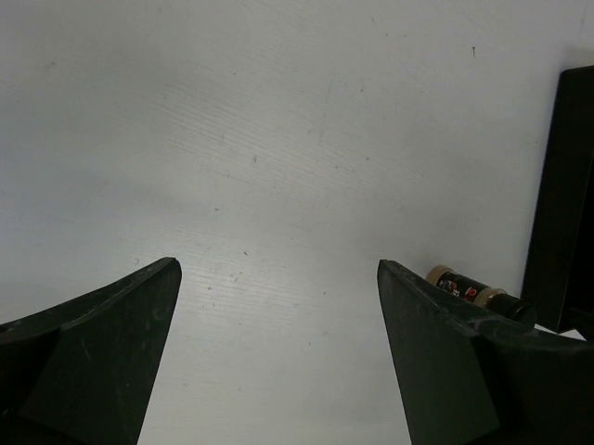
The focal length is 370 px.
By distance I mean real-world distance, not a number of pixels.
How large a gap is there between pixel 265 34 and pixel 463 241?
313 mm

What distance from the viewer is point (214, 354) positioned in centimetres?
33.1

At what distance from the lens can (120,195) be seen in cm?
27.2

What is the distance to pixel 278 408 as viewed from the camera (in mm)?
372

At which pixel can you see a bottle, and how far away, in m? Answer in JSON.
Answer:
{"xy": [468, 289], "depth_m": 0.366}

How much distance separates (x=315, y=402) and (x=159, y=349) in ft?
1.006

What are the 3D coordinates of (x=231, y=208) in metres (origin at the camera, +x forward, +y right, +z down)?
(0.308, -0.049, -0.015)

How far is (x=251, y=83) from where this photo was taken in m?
0.292

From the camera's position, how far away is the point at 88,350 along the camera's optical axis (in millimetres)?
85

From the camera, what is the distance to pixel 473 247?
0.434 m

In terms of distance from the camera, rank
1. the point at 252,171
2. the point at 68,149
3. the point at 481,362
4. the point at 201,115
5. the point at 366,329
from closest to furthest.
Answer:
1. the point at 481,362
2. the point at 68,149
3. the point at 201,115
4. the point at 252,171
5. the point at 366,329

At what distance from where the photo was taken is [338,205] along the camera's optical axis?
34.8 centimetres

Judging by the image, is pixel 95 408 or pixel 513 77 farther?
pixel 513 77

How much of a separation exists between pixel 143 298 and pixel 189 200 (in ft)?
0.612

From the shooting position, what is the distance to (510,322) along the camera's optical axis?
0.273 ft

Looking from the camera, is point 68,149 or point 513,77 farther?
point 513,77

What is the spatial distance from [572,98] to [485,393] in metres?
0.487

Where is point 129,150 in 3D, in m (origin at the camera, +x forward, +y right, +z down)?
(0.268, -0.119, -0.056)
